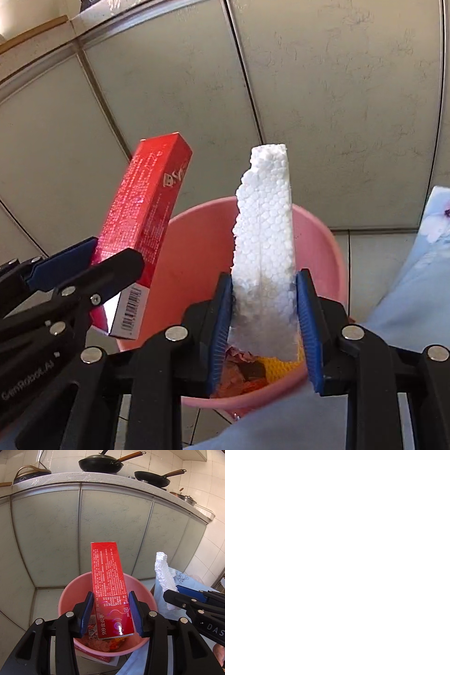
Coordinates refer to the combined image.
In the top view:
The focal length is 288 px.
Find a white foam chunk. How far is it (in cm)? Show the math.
Location: (265, 243)
Endpoints: (232, 266), (295, 261)
Span in pixels = sqrt((295 - 232)**2 + (266 - 261)**2) = 63 px
Real span ~ 2.8 cm
Depth = focal length * real span / span in pixels = 288 * 2.8 / 63 = 12.8 cm
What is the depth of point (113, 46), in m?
0.506
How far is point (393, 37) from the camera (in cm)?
41.8
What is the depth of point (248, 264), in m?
0.125
